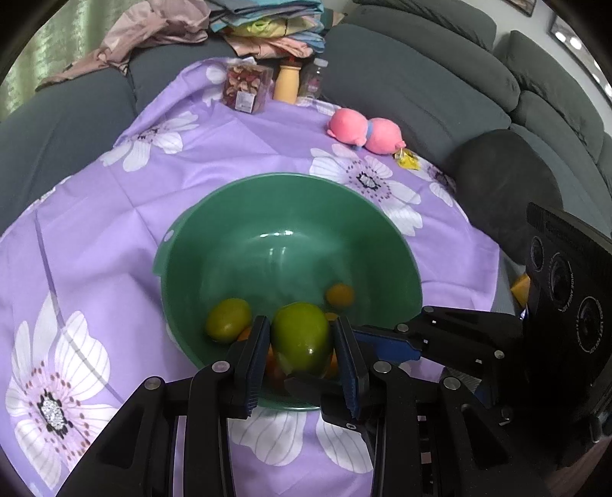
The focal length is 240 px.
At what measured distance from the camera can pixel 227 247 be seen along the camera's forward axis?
9.02 inches

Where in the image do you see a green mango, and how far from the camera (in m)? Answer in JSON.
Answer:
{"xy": [302, 337], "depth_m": 0.108}

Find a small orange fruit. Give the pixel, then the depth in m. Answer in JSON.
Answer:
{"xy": [339, 295], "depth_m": 0.225}

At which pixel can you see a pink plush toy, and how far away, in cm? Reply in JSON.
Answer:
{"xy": [365, 131], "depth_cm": 44.4}

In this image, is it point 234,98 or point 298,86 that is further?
point 298,86

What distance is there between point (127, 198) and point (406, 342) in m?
0.356

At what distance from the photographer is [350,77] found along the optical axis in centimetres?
49.8

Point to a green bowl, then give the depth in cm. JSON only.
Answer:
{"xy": [237, 199], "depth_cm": 21.1}

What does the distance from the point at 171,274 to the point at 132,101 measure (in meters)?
0.477

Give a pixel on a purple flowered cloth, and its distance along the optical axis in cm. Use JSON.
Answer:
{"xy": [114, 184], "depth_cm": 26.2}

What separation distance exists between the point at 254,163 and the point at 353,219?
0.560ft

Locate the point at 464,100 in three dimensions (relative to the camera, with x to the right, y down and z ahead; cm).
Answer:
(42.3, -42.9, 40.7)

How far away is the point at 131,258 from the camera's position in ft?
0.690

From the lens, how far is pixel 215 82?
0.396 meters

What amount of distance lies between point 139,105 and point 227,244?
1.439 ft

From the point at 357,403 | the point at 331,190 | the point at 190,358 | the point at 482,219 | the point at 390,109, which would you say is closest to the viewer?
the point at 357,403

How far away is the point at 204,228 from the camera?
0.194 metres

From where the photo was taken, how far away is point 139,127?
340 mm

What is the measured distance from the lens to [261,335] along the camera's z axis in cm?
10.2

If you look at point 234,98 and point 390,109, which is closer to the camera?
point 234,98

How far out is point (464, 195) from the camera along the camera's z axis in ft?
1.548

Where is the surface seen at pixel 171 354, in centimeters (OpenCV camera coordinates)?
(-10.6, 7.4, 15.6)
